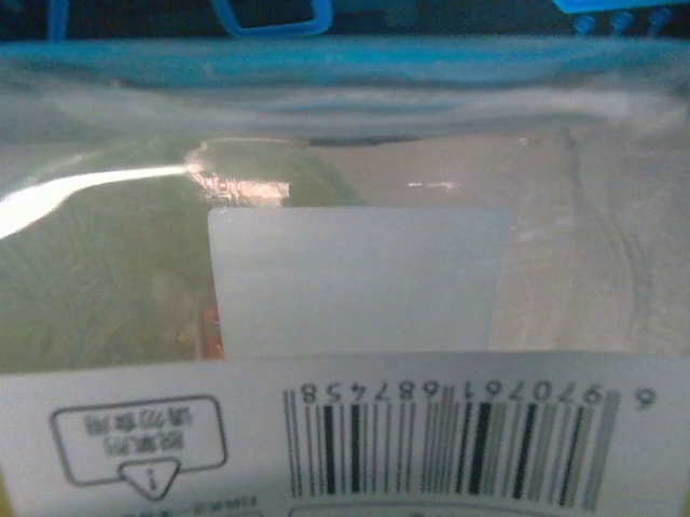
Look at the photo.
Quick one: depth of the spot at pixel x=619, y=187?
It's about 23cm away.

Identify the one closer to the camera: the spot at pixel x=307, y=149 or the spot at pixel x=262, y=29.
It looks like the spot at pixel x=307, y=149 is nearer.

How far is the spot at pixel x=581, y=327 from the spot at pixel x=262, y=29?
They're about 48cm apart.

